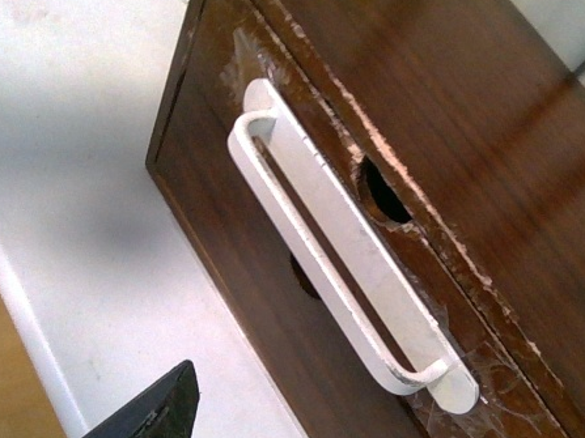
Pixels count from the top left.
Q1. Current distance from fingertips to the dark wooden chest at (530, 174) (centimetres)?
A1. 23.5 centimetres

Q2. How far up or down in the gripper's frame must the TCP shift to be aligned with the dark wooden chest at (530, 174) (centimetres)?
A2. down 4.0 centimetres

